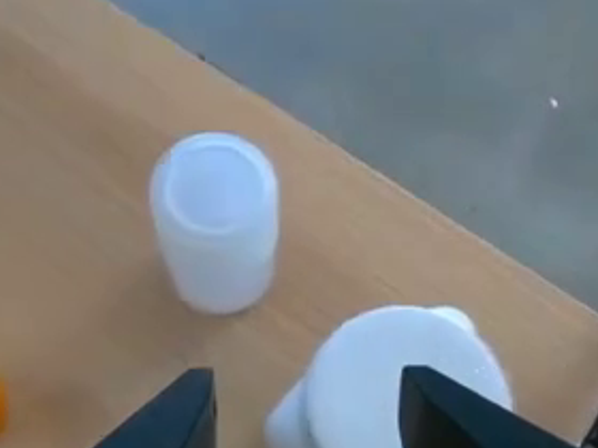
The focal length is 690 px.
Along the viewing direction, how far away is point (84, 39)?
252 mm.
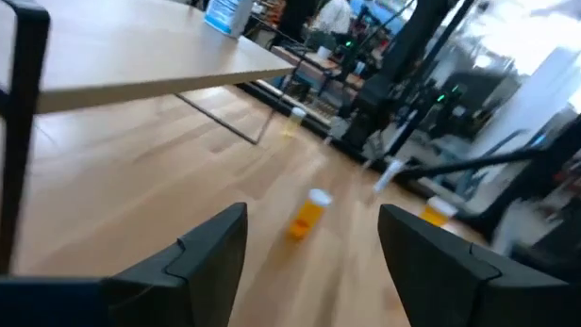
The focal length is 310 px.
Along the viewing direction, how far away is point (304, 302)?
295 mm.
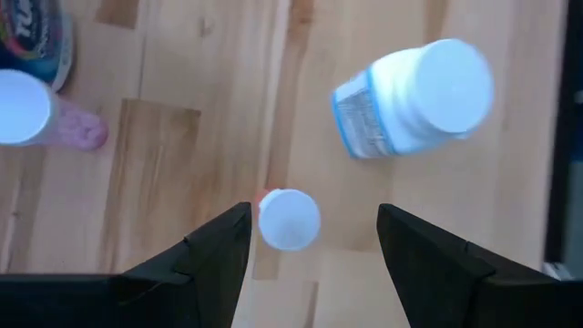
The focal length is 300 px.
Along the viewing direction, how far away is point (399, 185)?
211 mm.
